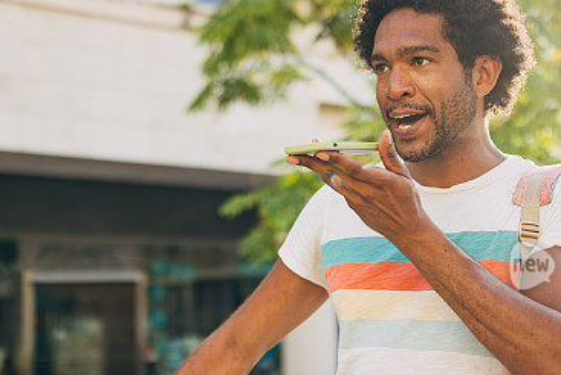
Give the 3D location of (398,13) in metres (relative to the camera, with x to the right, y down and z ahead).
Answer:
(0.22, -0.33, 1.97)

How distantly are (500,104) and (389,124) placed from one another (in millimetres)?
352

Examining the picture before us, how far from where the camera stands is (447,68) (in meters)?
1.88

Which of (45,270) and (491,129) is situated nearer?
(491,129)

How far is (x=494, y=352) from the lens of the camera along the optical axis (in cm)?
158

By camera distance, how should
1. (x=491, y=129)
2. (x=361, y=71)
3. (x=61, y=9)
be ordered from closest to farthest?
(x=361, y=71), (x=491, y=129), (x=61, y=9)

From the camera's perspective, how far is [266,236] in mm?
9863

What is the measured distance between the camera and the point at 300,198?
9.00 m

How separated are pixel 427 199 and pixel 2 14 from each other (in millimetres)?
11577

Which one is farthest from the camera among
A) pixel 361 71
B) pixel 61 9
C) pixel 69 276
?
pixel 69 276

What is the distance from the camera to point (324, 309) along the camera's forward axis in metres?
15.4

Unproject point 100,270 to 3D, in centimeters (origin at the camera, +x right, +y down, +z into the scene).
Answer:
(-288, 131, 1591)

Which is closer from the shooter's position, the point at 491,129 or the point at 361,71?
the point at 361,71

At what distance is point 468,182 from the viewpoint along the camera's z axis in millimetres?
1876

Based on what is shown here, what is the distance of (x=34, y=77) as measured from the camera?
1282cm

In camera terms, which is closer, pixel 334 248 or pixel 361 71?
pixel 334 248

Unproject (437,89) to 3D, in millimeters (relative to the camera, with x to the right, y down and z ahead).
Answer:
(284, -176, 1859)

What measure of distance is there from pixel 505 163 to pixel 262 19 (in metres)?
7.48

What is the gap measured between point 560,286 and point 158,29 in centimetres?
1272

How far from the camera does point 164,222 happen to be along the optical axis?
16484mm

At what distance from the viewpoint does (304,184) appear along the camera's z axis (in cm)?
895

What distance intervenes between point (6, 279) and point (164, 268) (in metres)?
2.74

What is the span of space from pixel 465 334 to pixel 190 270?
15.3 meters
